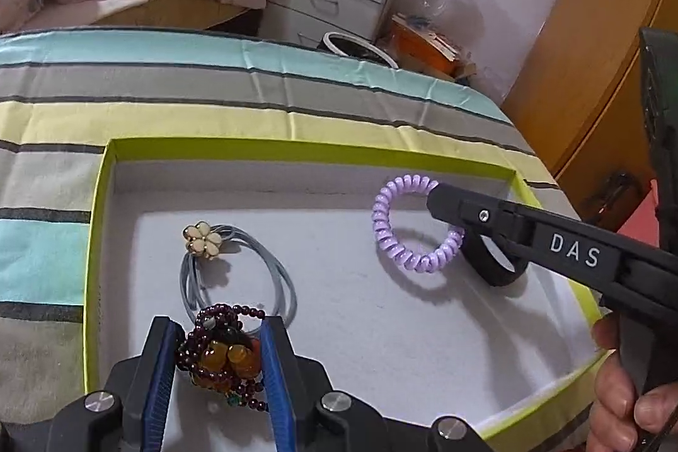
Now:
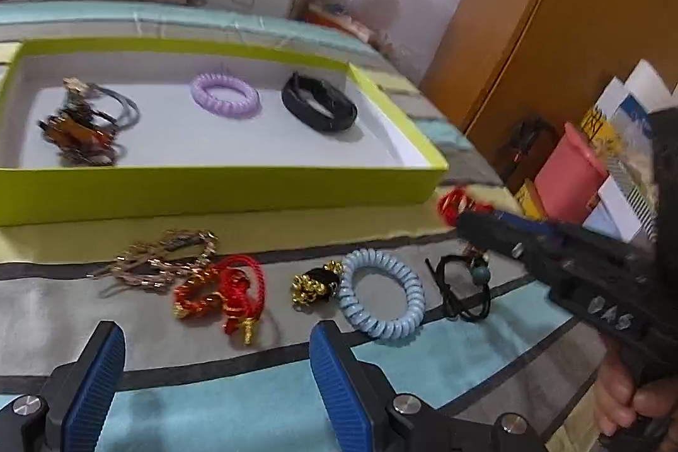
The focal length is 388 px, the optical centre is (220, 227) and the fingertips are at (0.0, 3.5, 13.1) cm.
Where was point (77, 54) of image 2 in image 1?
[189, 161]
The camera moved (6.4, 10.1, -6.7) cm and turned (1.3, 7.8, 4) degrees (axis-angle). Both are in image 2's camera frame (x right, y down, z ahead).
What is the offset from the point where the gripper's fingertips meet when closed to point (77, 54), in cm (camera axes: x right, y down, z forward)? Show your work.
Same point in image 1: (189, 161)
Lens distortion: too large to triangulate
Estimated depth ≈ 25.0 cm
Right of the camera ≈ -10.5 cm
Down from the camera ≈ -12.7 cm
Offset = (right, down, depth) − fingertips = (-10.5, -12.7, 25.0) − (0.0, 3.5, 13.1) = (-10.5, -16.2, 11.9) cm
Between the fingers? no
